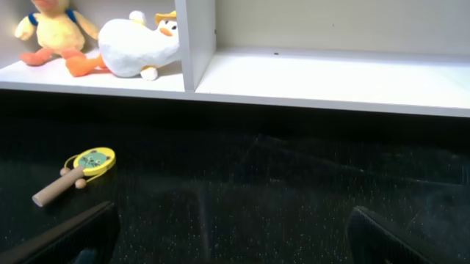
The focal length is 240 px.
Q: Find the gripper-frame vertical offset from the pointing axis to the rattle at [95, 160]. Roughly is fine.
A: Shift 11cm down.
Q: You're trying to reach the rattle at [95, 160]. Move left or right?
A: My answer: left.
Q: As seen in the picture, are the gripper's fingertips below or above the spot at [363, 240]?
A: In the picture, the gripper's fingertips are above the spot at [363, 240].
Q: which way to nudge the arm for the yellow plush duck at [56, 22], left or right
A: Left, as far as I can tell.
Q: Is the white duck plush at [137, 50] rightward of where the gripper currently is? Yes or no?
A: no
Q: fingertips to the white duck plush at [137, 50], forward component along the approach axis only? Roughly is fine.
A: It's 25cm.
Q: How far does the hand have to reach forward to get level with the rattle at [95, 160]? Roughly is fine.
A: The rattle at [95, 160]: 19cm.
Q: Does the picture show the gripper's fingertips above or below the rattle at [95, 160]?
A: In the picture, the gripper's fingertips are below the rattle at [95, 160].
